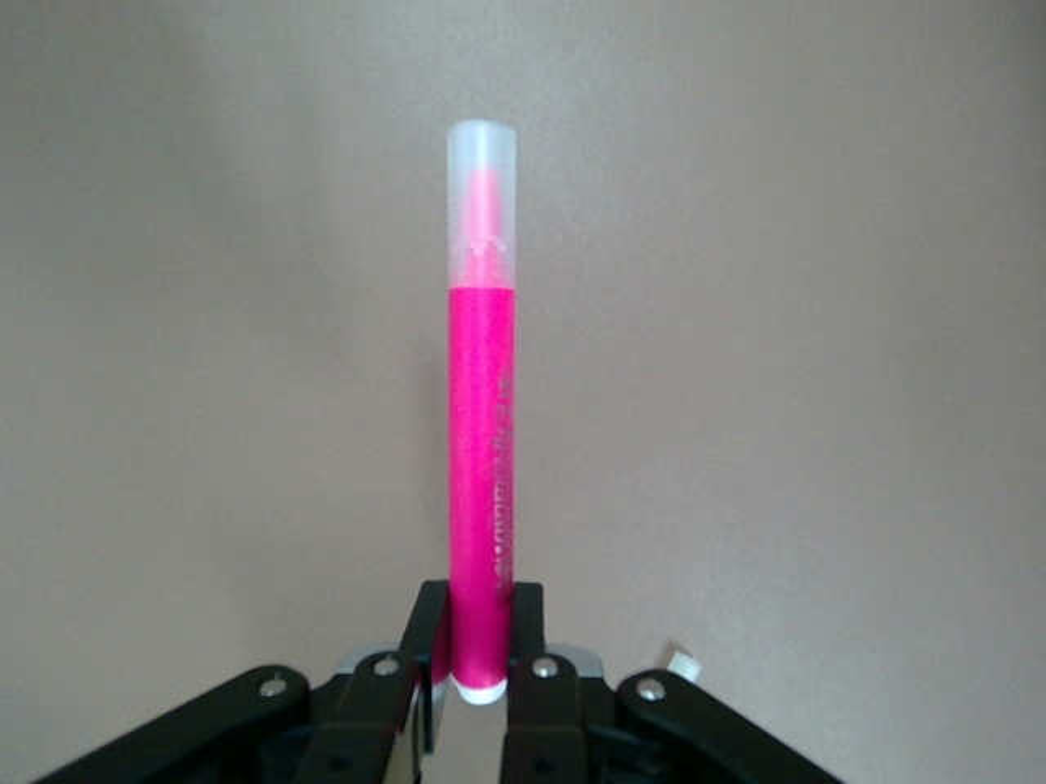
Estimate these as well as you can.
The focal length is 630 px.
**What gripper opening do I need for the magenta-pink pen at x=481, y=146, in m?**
Approximately 0.014 meters

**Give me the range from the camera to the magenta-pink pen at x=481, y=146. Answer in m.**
Approximately 0.136 meters

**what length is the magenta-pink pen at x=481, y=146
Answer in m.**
Approximately 0.129 meters

